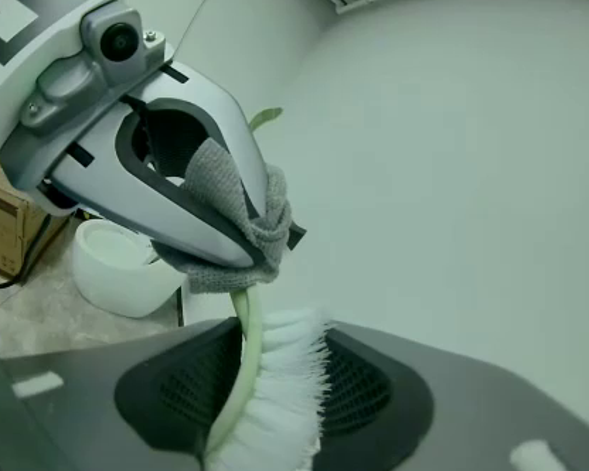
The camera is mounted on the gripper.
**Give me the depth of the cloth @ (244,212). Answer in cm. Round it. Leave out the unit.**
9

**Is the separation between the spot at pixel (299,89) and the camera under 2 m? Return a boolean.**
true

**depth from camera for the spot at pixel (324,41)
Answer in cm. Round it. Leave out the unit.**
123

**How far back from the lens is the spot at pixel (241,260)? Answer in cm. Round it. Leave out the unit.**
10

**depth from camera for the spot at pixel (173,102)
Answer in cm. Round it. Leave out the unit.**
8

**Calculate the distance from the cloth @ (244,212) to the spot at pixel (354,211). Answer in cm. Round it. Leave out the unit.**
61

